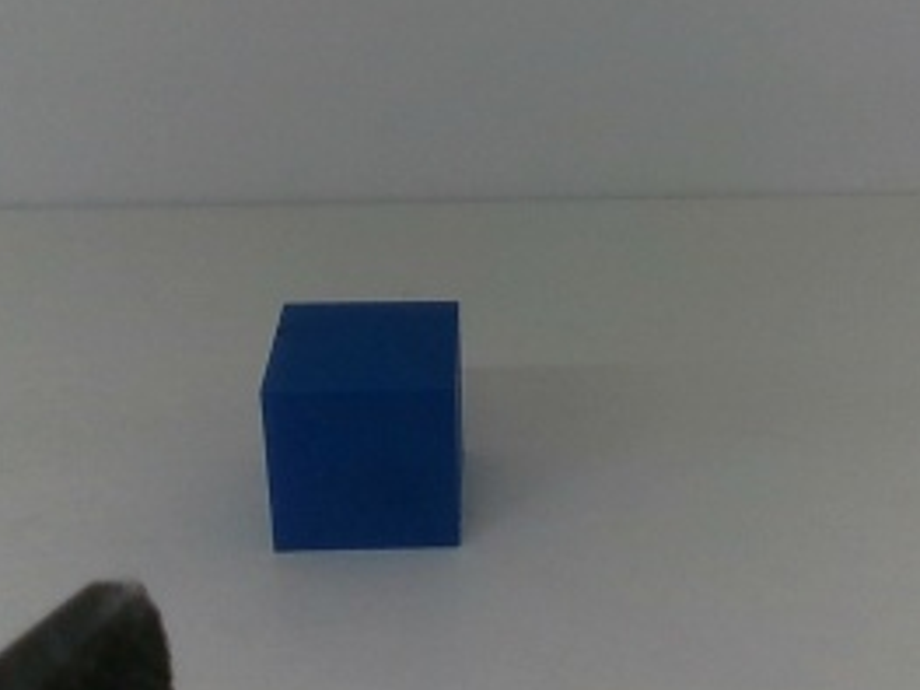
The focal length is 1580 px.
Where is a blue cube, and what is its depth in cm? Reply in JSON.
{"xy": [358, 383], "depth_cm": 40.7}
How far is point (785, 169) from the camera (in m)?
0.660
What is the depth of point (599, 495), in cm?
45.2
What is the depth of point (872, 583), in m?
0.413
